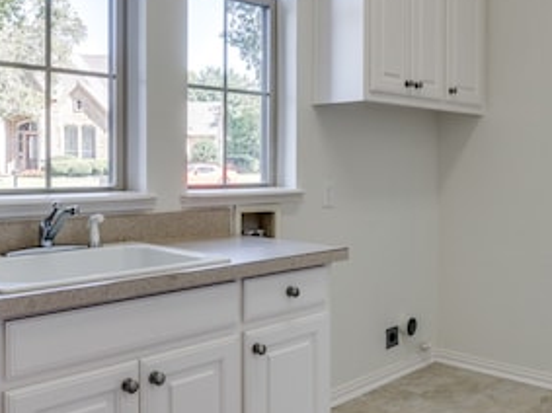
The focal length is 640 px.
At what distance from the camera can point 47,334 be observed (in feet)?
4.87

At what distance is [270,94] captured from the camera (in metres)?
2.87

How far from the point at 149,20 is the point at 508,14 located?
6.51 feet

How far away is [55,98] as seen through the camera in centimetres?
219

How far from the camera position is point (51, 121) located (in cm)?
218

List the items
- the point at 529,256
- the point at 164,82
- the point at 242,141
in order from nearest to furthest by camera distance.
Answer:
the point at 164,82, the point at 242,141, the point at 529,256

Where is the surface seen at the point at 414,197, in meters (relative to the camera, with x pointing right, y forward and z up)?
(0.77, 3.49, 0.05)

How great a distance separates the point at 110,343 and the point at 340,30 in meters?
1.76

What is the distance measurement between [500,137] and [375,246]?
35.7 inches

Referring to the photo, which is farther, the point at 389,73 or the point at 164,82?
the point at 389,73

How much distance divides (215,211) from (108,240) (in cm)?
46

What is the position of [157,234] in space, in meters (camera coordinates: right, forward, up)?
(-0.41, 2.31, -0.09)

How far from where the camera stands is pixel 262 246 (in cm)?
217

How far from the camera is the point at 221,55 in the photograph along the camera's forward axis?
2.70m

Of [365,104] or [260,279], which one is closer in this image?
[260,279]

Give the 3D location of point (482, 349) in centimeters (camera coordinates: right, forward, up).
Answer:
(114, 350, -79)

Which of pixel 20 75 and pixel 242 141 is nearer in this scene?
pixel 20 75

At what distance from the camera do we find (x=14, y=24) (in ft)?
6.84

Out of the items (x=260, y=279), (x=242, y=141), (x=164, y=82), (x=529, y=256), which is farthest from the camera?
(x=529, y=256)

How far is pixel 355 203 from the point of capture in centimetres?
314

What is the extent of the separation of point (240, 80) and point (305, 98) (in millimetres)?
304

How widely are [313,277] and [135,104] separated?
889mm

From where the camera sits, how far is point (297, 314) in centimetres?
204
